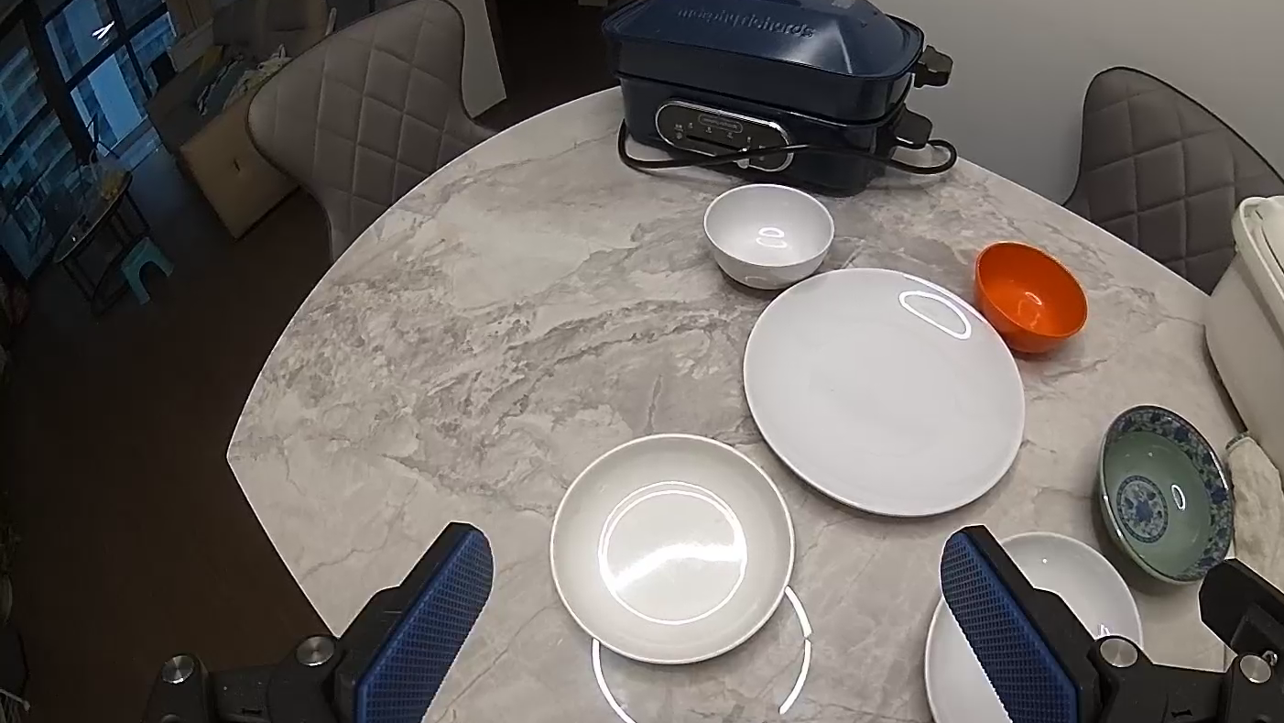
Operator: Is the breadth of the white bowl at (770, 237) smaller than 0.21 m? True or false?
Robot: true
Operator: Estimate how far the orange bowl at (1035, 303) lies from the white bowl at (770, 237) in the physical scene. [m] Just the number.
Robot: 0.259
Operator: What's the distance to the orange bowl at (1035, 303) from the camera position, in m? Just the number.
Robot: 0.466
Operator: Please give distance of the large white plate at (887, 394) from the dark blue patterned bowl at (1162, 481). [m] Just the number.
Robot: 0.259
